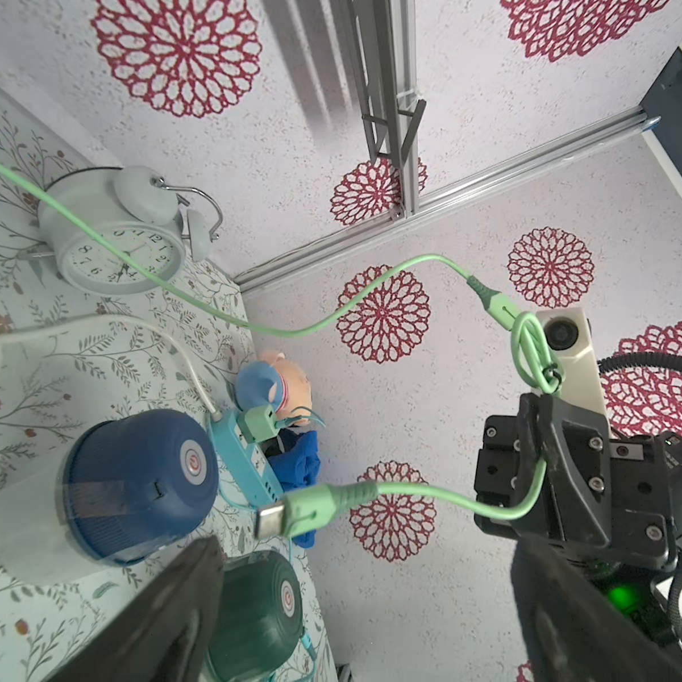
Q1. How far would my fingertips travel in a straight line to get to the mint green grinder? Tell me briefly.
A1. Estimated at 26.9 centimeters.

